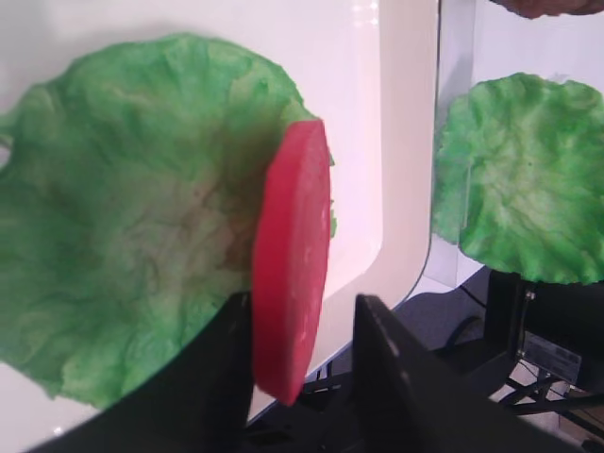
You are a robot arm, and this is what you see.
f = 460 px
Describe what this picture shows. A dark gripper holds a red slice over a ruffled green leaf on a white surface, with another green leaf off to the right.
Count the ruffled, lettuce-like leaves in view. There are two ruffled, lettuce-like leaves in view.
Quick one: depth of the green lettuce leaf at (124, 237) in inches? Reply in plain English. Looks like 5.2in.
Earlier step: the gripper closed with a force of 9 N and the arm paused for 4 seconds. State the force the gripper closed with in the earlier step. The gripper closed with a force of 9 N.
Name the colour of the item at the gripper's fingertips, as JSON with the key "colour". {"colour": "red"}
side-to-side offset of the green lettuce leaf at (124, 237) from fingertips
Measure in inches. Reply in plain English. 2.0in left or so.
